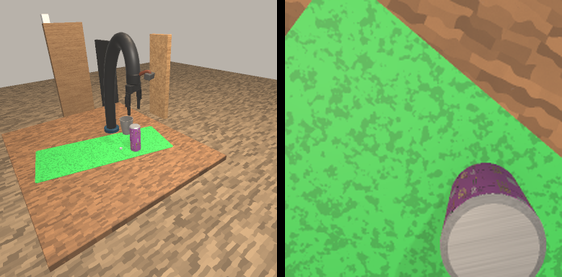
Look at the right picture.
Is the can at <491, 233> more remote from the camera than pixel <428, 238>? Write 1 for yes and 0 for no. 0
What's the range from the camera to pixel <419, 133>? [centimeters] Around 35.8 centimeters.
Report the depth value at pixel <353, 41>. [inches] Around 14.1 inches.
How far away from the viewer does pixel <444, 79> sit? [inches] Around 13.9 inches.
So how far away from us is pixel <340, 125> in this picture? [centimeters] Around 36.3 centimeters.
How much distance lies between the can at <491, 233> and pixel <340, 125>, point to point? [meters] Around 0.178 meters.
